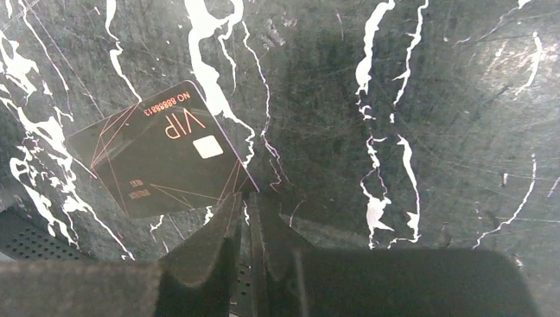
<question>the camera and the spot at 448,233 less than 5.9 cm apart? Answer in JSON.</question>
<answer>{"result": false}</answer>
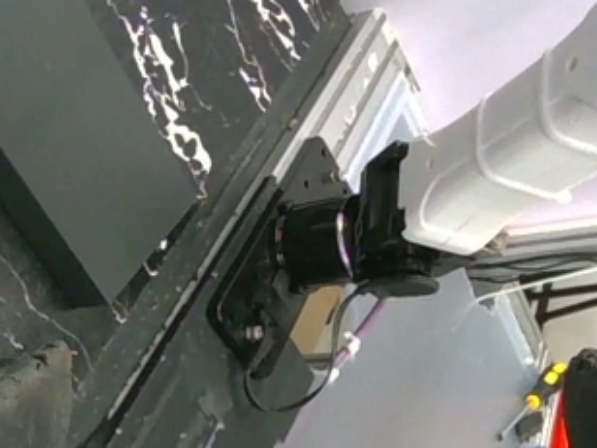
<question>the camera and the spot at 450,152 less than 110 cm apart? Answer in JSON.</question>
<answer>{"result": true}</answer>
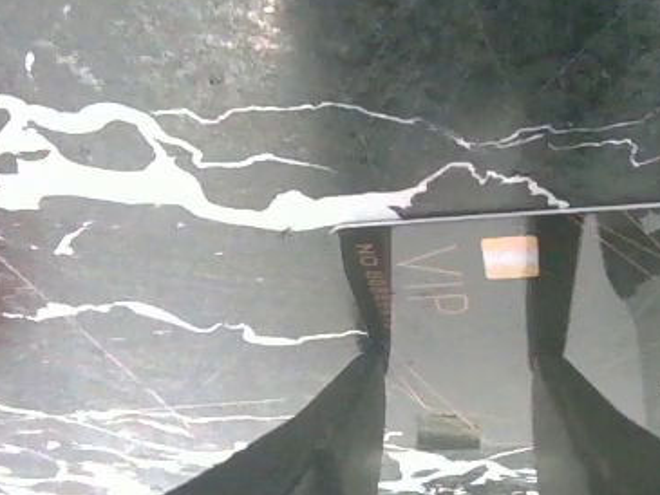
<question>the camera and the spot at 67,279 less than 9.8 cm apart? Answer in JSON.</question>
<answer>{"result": false}</answer>
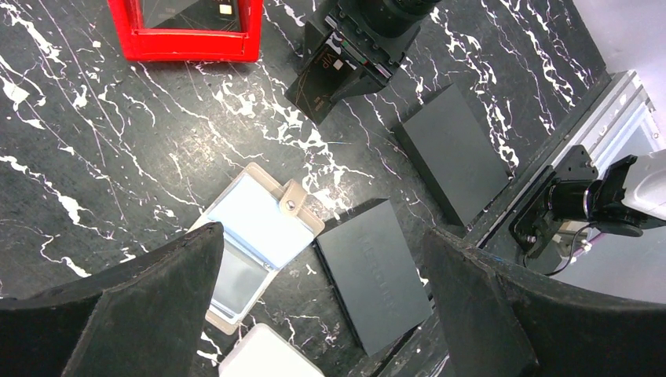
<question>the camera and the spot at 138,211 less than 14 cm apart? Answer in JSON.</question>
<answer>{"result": false}</answer>
